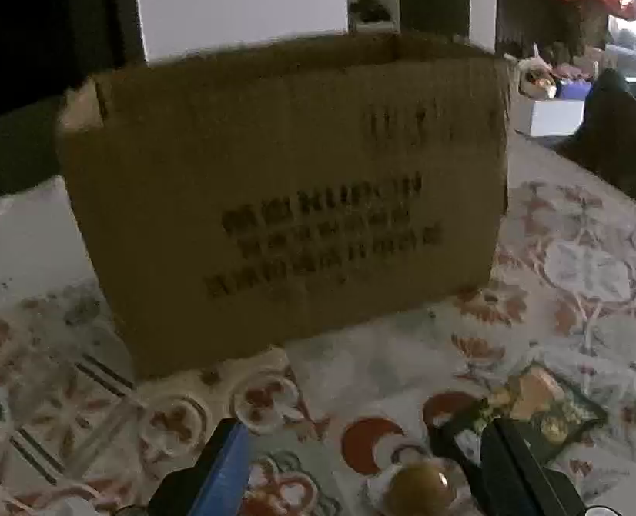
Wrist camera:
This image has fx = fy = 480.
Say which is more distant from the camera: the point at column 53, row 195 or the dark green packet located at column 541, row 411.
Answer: The point at column 53, row 195
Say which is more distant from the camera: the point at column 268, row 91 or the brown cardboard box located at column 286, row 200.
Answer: The brown cardboard box located at column 286, row 200
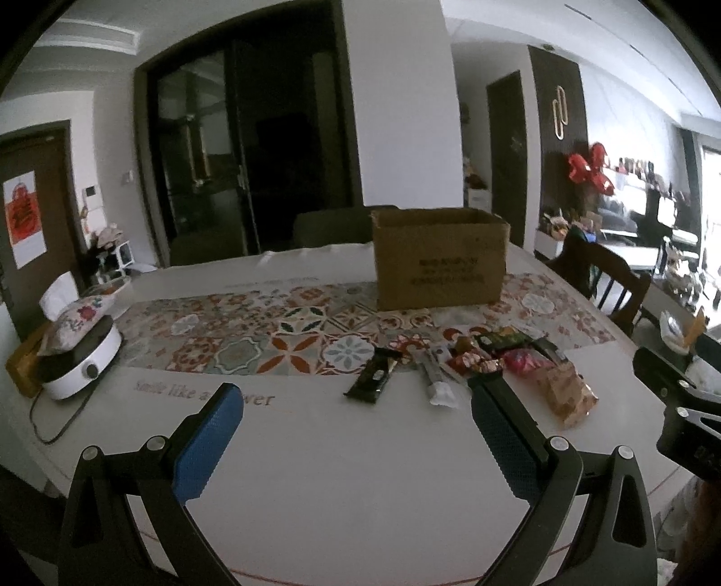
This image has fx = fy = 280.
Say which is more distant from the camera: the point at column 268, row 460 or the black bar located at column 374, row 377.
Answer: The black bar located at column 374, row 377
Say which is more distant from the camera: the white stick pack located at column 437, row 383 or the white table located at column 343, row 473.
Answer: The white stick pack
